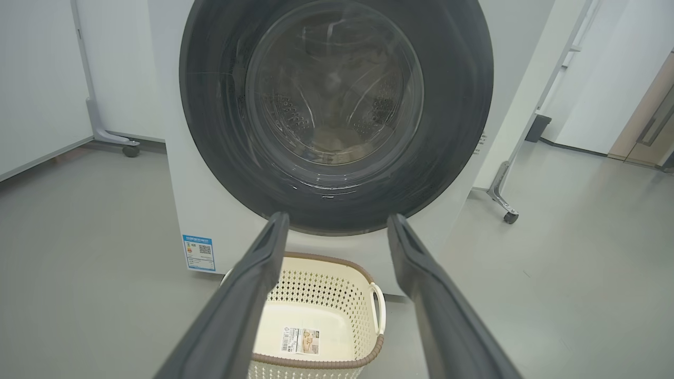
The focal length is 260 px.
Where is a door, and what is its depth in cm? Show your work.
Position in the image: (453, 106)
Opposite edges: (186, 117), (486, 117)
Apparent size = 486 - 186 = 300 px
Real size ≈ 47.5 cm
Depth = focal length * real size / apparent size = 260 * 47.5 / 300 = 41.2 cm
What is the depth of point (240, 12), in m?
0.35
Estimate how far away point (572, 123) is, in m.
2.95
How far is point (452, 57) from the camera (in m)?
0.37
